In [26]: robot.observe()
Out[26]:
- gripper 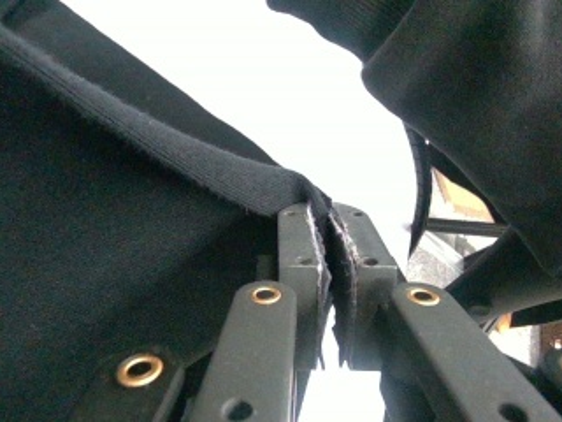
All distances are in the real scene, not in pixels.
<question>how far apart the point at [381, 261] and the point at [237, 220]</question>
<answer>about 104mm</answer>
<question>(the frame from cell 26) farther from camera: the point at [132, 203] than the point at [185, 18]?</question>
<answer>no</answer>
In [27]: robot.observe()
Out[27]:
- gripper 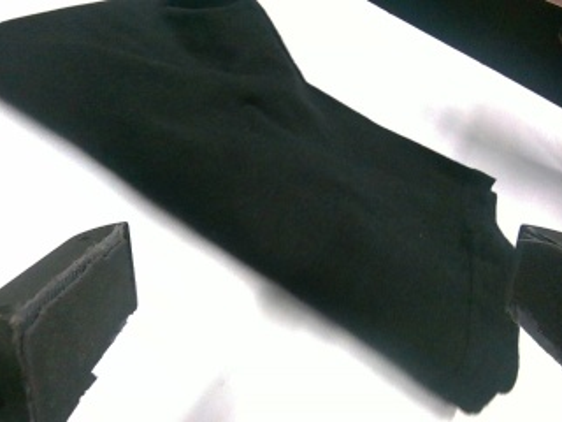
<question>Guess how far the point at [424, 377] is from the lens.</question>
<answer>about 185mm</answer>
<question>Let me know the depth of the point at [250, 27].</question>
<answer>about 274mm</answer>
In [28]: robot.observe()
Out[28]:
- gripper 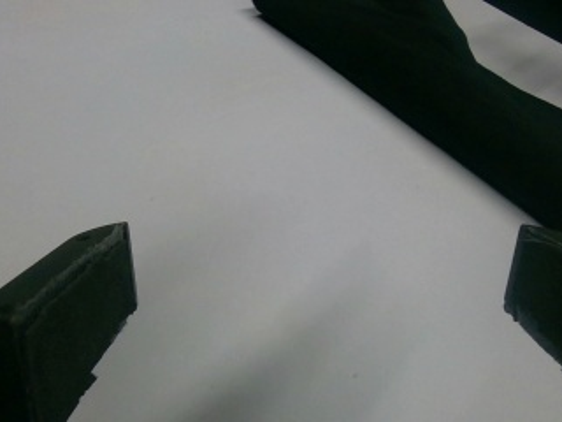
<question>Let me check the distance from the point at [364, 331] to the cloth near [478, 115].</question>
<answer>about 185mm</answer>
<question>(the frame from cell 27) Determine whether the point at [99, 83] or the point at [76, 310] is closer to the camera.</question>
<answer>the point at [76, 310]</answer>
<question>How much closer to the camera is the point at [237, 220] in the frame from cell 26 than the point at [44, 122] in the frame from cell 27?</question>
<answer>36mm</answer>
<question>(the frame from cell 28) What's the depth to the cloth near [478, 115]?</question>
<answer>about 267mm</answer>
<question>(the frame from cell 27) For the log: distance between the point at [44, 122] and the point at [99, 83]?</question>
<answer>about 37mm</answer>
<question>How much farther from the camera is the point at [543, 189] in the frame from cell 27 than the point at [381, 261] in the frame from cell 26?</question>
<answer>243mm</answer>
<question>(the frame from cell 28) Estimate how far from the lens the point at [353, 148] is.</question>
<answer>about 257mm</answer>
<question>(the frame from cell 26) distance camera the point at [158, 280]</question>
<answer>about 164mm</answer>
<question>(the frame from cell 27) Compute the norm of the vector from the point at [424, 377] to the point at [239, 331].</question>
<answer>about 93mm</answer>
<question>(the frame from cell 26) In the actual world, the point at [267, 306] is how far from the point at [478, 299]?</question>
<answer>about 402mm</answer>
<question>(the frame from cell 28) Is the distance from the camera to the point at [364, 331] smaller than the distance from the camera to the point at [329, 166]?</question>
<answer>yes</answer>
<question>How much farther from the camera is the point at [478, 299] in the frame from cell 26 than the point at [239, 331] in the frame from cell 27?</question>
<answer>226mm</answer>
